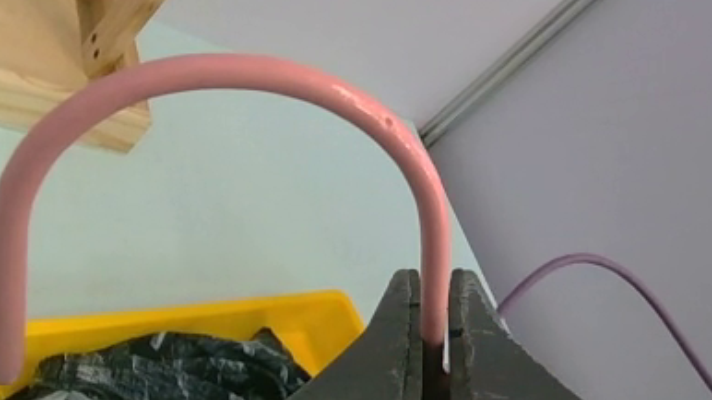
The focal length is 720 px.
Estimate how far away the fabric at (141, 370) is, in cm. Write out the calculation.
Actual span: about 20.0 cm
Endpoints: (35, 373), (299, 367)
Span in the image = sqrt((299 - 35)^2 + (373 - 367)^2) = 264 px
Depth = focal length * actual span / span in the image = 720 * 20.0 / 264 = 54.5 cm
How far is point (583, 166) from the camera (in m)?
1.147
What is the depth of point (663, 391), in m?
1.024
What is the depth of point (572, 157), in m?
1.160
